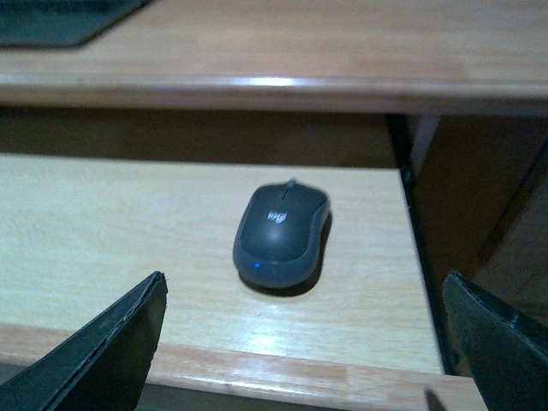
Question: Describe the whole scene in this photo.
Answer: A dark computer mouse sits on a light wooden pull-out shelf beneath a wooden desktop. Two black gripper fingers reach in from the lower left and lower right corners. Part of a dark green item lies on the desktop at the top left.

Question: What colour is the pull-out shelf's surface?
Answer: The shelf's surface is a light, pale wood colour.

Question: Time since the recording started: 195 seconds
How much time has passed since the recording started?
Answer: 195 seconds have passed since the recording started.

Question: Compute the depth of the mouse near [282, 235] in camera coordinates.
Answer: 8.7 in

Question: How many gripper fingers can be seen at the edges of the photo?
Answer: Two gripper fingers

